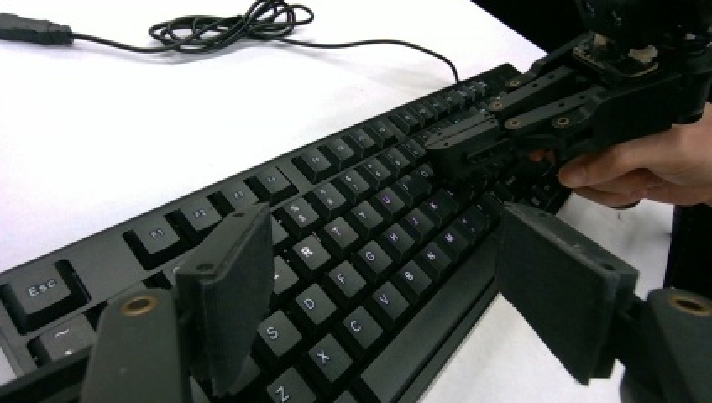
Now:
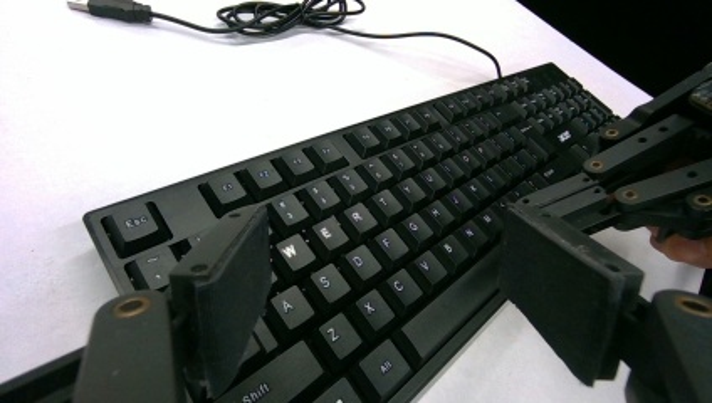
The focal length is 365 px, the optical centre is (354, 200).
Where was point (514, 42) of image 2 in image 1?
[471, 44]
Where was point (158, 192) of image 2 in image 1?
[72, 247]
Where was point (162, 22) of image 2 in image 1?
[85, 43]
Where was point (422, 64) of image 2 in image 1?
[377, 73]
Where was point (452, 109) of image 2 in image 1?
[408, 121]
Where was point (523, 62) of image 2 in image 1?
[479, 65]
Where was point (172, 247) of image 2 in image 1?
[87, 313]
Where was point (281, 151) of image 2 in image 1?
[220, 185]
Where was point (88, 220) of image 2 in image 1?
out of view
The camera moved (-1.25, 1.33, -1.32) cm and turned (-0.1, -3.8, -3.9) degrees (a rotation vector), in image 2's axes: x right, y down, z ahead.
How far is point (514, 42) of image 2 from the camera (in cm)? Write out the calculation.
In image 1: (471, 44)
Lens distortion: small
With the camera's turn undone = (471, 44) rotated by (0.1, 3.8, 3.9) degrees = (509, 49)
Parallax in y = 49 - 42 = 7 px, too small to triangulate
Depth ≈ 43.9 cm
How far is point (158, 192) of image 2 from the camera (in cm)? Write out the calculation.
In image 1: (72, 247)
Lens distortion: small
With the camera's turn undone = (72, 247) rotated by (0.1, 3.8, 3.9) degrees = (107, 227)
Parallax in x = 107 - 158 = -51 px
Pixels from centre = 107 - 354 = -247 px
Depth = (focal length × move right - pixels from centre × move ahead) / parallax = (365 × (-1.25) - (-247) × (-1.32)) / (-51) = (-456.25 - 326.04) / (-51) = -782.29 / (-51) = 15.3 cm
